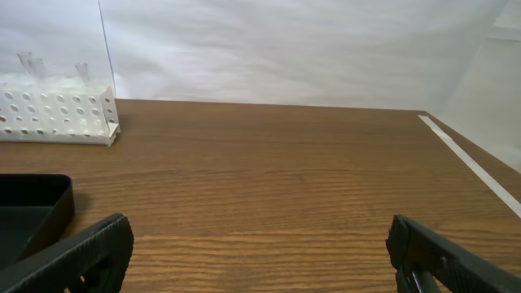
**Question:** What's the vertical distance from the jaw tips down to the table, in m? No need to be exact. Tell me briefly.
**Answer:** I'd estimate 0.17 metres.

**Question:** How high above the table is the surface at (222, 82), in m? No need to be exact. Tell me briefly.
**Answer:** It's 0.05 metres up.

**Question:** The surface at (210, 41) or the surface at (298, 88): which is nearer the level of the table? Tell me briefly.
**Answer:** The surface at (298, 88) is lower.

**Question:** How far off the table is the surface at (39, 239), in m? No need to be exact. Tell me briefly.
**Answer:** It's 0.04 metres up.

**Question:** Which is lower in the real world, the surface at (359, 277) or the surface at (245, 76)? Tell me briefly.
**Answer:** The surface at (359, 277) is lower.

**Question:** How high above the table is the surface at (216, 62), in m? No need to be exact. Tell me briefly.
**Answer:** Its height is 0.10 metres.

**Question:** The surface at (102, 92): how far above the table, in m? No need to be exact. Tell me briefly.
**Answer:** Its height is 0.09 metres.

